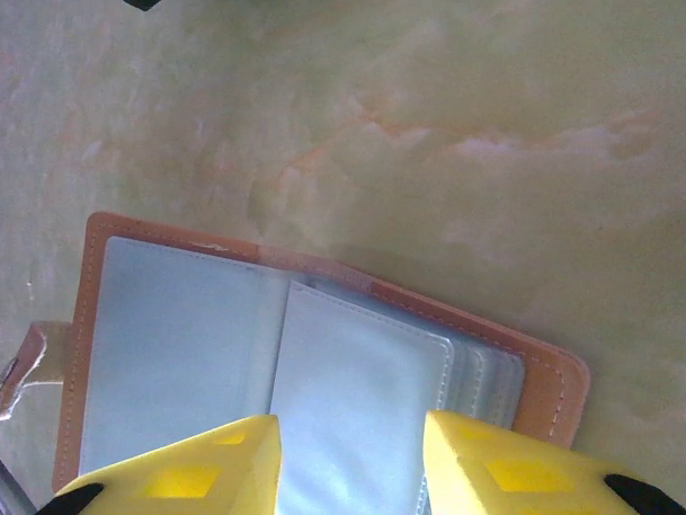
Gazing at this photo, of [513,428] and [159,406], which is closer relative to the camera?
[513,428]

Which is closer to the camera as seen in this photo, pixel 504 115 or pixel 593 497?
pixel 593 497

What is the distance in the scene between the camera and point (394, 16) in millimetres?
123

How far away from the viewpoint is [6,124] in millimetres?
359

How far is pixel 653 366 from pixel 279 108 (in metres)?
0.130

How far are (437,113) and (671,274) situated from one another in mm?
64

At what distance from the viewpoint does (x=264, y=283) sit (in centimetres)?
13.9

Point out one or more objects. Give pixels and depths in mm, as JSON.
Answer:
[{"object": "pale leaf", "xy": [364, 375], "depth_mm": 109}, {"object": "holder", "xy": [174, 342], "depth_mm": 144}]

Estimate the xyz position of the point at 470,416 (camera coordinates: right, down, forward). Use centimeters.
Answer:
(2.8, 3.5, 9.6)

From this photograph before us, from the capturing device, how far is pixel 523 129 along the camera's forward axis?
0.101 meters

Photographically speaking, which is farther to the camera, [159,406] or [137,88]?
[137,88]

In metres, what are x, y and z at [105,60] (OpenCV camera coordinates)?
(-0.130, -0.108, 0.240)

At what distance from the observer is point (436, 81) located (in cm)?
11.5

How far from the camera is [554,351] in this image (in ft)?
0.318

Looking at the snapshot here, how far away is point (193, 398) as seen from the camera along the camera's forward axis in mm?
143

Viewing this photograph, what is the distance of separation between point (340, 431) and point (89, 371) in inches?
3.63

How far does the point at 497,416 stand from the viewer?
0.322 ft

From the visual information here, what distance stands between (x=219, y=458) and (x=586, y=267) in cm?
8.2
